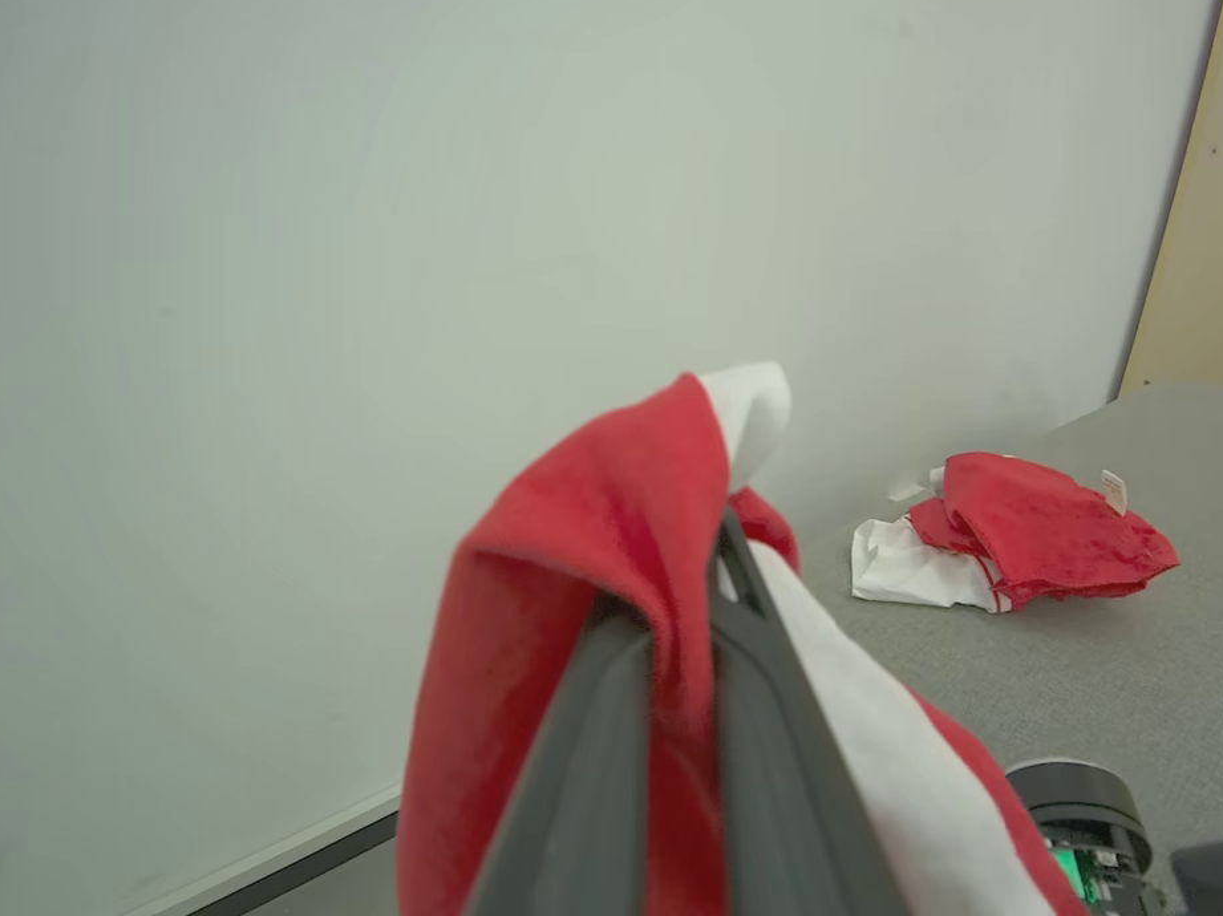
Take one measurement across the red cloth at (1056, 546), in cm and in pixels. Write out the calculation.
Actual span ≈ 18.2 cm
Edges: (946, 465), (1122, 595)
Apparent span = √((1122 − 946)² + (595 − 465)²) = 219 px
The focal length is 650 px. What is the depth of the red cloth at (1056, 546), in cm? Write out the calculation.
Distance from the camera = focal length × actual span ÷ apparent span = 650 × 18.2 ÷ 219 = 54.0 cm
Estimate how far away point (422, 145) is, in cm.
53.5
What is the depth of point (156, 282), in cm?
46.0
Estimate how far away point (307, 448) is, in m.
0.560
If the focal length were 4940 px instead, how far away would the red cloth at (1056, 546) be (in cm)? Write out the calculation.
Distance from the camera = focal length × actual span ÷ apparent span = 4940 × 18.2 ÷ 219 = 410.5 cm
